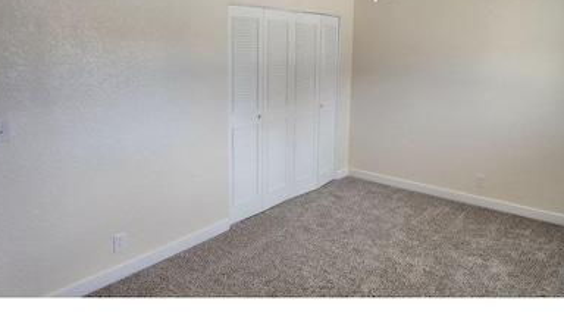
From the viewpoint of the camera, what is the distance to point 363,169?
20.0ft

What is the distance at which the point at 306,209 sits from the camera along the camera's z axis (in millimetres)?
5053

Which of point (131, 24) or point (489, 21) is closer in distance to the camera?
point (131, 24)

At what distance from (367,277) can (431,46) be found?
2714 millimetres

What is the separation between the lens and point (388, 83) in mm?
5659

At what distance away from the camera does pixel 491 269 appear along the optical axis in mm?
3676

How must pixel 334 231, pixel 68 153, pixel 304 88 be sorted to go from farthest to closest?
1. pixel 304 88
2. pixel 334 231
3. pixel 68 153

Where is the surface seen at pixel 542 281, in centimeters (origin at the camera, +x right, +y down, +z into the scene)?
(180, 82, 348)

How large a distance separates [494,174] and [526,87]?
880 mm

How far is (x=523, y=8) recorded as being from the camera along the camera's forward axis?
15.1 feet

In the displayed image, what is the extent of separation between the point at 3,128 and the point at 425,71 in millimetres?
3866

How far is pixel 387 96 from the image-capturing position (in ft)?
18.7

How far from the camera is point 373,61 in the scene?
5733mm

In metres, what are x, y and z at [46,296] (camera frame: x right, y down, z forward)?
(-1.35, 0.77, 3.17)

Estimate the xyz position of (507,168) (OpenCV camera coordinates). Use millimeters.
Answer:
(2174, 56, 4929)

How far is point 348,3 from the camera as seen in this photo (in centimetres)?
569

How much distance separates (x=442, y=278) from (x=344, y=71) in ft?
9.59

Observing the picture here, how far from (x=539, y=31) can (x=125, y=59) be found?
3463 millimetres

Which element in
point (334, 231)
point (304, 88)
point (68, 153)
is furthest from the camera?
point (304, 88)

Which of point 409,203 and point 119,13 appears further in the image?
point 409,203

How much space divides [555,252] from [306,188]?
252cm

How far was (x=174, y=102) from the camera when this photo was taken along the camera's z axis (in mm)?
3850

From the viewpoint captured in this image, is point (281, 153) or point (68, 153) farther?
point (281, 153)
